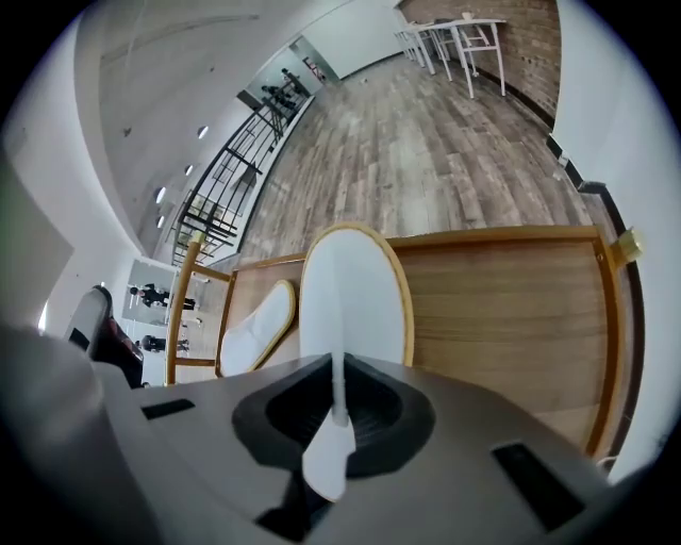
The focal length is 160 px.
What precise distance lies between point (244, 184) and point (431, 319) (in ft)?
11.303

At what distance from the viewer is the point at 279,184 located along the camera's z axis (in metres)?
2.152

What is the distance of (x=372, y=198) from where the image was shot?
1.072 m

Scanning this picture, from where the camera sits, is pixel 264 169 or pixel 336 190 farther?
pixel 264 169

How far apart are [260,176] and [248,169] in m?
0.259

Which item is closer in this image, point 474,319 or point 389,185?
point 474,319

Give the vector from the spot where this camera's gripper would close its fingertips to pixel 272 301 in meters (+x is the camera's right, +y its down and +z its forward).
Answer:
(-0.101, -0.013, 0.142)

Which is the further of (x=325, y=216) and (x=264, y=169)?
(x=264, y=169)

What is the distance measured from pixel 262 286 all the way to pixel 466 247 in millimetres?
323

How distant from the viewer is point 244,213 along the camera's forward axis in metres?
2.483

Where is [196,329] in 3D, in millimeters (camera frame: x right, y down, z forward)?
(-3489, 1276, 3057)

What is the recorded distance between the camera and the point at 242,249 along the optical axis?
222.2 centimetres

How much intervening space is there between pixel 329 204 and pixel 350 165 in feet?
1.521

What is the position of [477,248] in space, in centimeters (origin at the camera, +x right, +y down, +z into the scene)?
(12.4, -2.6, 11.8)

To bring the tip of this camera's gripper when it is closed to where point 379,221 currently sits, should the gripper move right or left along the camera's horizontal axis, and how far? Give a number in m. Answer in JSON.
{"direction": "right", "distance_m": 0.263}

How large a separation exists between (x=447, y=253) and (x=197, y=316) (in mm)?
4886

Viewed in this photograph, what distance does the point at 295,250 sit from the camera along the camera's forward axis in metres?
1.405

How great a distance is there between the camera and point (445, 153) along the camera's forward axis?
2.711ft

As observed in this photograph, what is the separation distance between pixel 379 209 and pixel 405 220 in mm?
220

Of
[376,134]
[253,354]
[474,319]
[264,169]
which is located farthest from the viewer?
[264,169]

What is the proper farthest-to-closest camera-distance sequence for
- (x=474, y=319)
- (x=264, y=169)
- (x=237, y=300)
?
(x=264, y=169) → (x=237, y=300) → (x=474, y=319)

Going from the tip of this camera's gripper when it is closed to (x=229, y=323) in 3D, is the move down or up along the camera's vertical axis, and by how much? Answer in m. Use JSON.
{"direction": "down", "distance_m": 0.062}

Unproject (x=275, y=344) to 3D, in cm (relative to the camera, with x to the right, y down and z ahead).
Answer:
(-10.0, 10.4, 23.0)

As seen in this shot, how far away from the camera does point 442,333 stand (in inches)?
4.56

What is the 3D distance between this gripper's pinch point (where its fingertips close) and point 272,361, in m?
0.175

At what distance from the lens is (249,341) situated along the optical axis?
10.02 inches

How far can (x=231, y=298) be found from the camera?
1.230 ft
